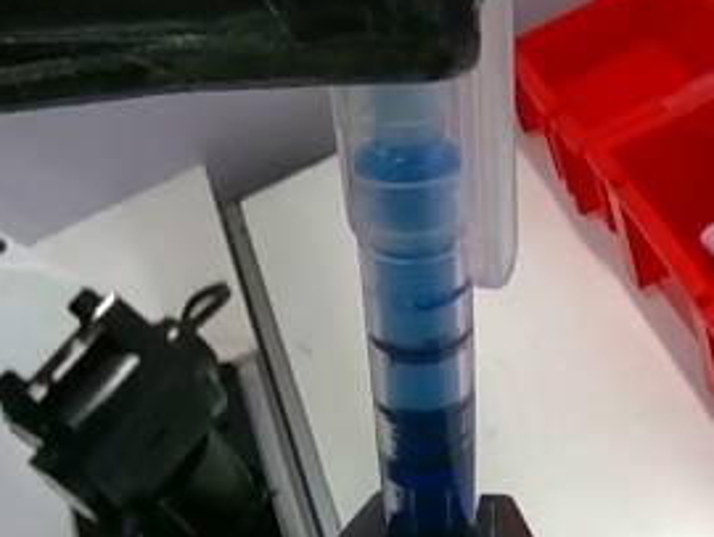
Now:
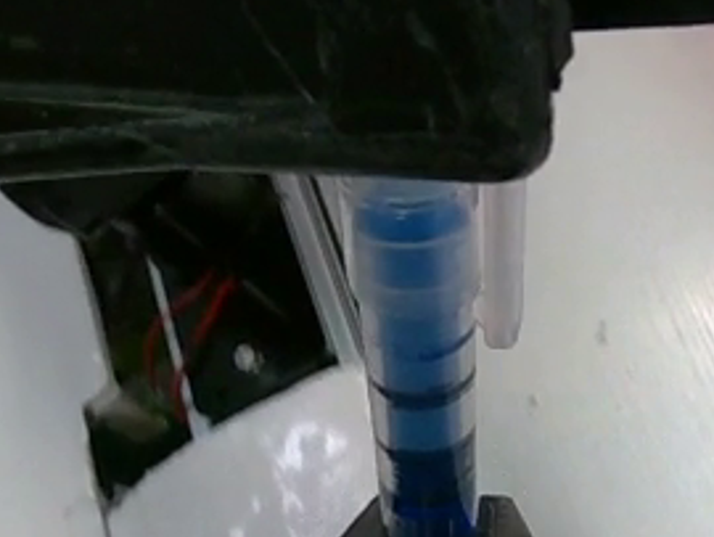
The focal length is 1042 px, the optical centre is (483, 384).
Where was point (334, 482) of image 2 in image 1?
out of view
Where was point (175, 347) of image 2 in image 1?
out of view
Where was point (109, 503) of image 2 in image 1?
out of view
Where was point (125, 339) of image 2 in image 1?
out of view
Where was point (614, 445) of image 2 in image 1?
out of view
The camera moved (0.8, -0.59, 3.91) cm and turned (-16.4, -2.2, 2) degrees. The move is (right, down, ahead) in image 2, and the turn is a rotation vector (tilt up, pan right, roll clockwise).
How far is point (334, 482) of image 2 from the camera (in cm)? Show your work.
In image 1: out of view, so can't triangulate
Estimated depth ≈ 43.8 cm
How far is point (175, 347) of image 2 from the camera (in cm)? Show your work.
In image 1: out of view, so can't triangulate
Estimated depth ≈ 49.2 cm
